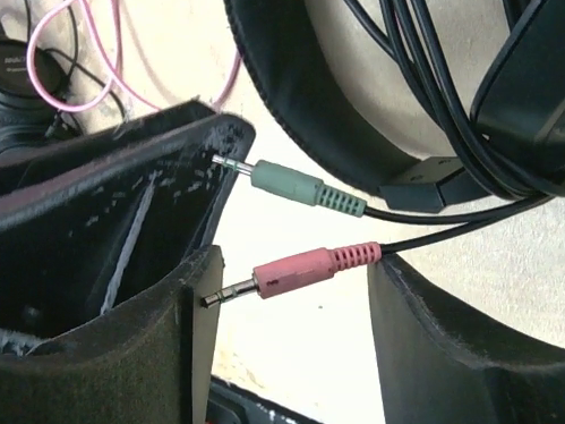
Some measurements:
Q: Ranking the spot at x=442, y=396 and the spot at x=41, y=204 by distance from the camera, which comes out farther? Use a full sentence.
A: As for the spot at x=442, y=396 and the spot at x=41, y=204, the farther away is the spot at x=41, y=204.
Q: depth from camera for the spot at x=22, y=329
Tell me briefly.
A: The depth of the spot at x=22, y=329 is 0.133 m.
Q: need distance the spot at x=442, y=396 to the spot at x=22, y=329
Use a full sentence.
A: distance from the spot at x=442, y=396 to the spot at x=22, y=329 is roughly 0.111 m
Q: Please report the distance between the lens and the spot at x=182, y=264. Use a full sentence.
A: The distance between the lens and the spot at x=182, y=264 is 0.125 m.
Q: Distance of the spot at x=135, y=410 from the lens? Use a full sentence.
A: Seen from the camera, the spot at x=135, y=410 lies at a depth of 0.070 m.
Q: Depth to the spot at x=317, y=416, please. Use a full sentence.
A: Seen from the camera, the spot at x=317, y=416 lies at a depth of 0.366 m.
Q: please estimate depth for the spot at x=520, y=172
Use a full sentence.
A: In camera coordinates, the spot at x=520, y=172 has a depth of 0.131 m.
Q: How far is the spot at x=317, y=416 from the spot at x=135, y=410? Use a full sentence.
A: The spot at x=135, y=410 lies at a distance from the spot at x=317, y=416 of about 0.324 m.
